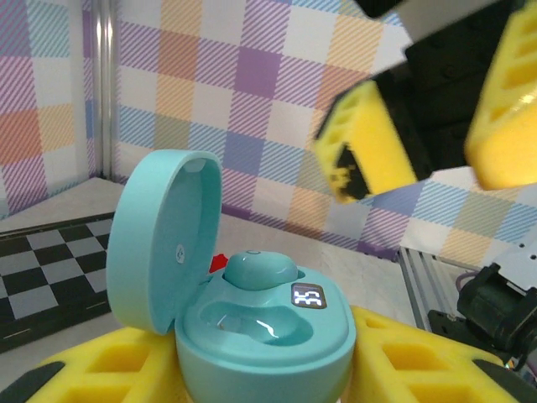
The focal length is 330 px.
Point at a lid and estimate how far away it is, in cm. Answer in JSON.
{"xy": [140, 249], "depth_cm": 5.4}
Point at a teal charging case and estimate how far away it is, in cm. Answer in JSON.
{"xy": [263, 327], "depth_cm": 7.3}
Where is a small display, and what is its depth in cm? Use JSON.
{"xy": [306, 295], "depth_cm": 8.2}
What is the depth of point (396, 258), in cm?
73.8
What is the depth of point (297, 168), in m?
0.73
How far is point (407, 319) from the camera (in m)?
0.53
